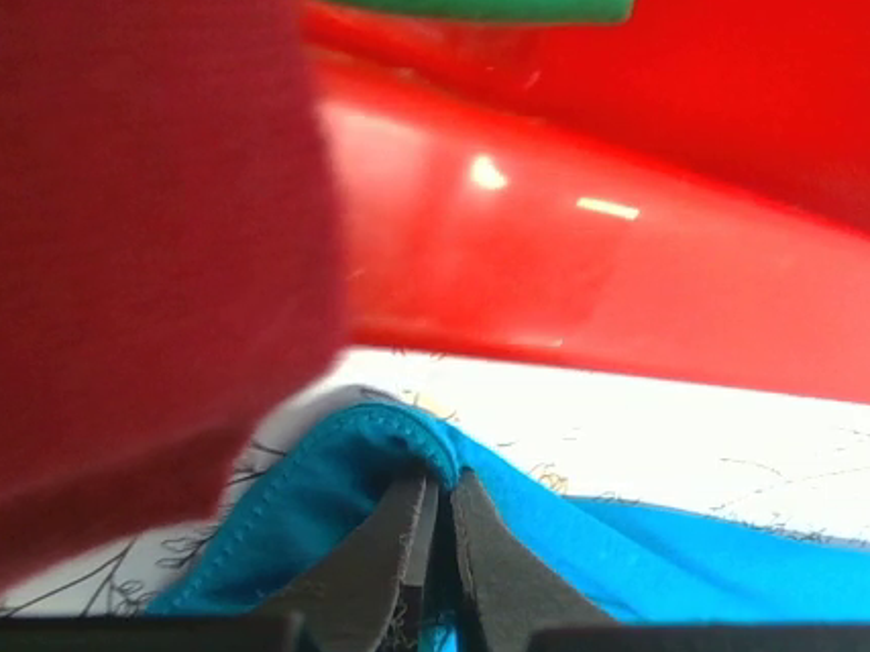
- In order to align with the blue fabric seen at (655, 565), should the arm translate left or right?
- Right
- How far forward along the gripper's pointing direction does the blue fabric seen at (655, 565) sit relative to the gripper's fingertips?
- About 10 millimeters
